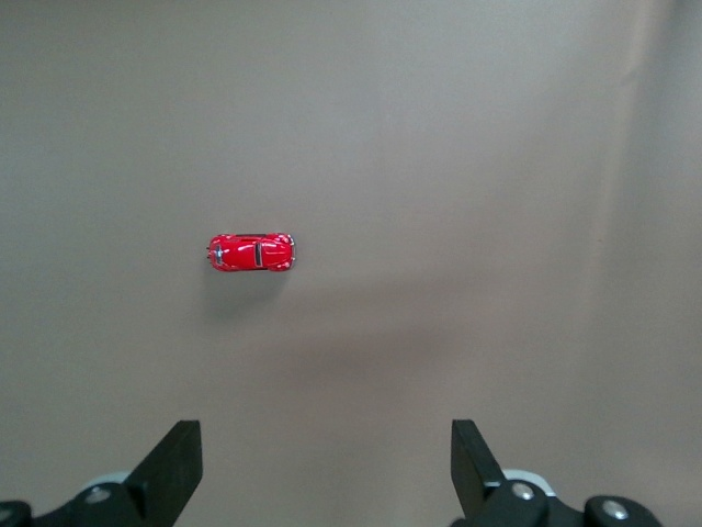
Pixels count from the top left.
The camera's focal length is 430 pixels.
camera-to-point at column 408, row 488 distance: 60.9 centimetres
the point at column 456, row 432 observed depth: 14.2 centimetres
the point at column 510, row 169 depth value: 53.5 centimetres
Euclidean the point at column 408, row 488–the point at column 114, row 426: 42.7 centimetres
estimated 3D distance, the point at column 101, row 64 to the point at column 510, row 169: 52.2 centimetres
